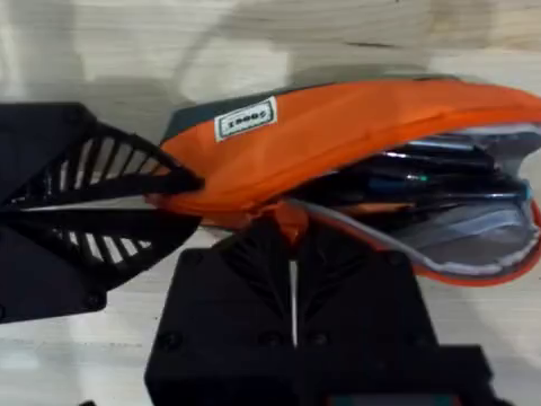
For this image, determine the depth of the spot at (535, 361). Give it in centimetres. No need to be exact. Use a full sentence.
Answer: The spot at (535, 361) is at a depth of 32 cm.
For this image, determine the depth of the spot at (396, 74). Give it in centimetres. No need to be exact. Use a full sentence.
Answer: The spot at (396, 74) is at a depth of 26 cm.
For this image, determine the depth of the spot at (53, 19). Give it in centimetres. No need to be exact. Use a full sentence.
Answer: The spot at (53, 19) is at a depth of 26 cm.
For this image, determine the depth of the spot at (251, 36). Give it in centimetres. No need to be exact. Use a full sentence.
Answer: The spot at (251, 36) is at a depth of 26 cm.
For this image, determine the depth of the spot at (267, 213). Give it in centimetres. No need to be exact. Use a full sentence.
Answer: The spot at (267, 213) is at a depth of 20 cm.
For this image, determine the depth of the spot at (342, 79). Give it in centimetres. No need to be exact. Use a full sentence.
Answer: The spot at (342, 79) is at a depth of 26 cm.
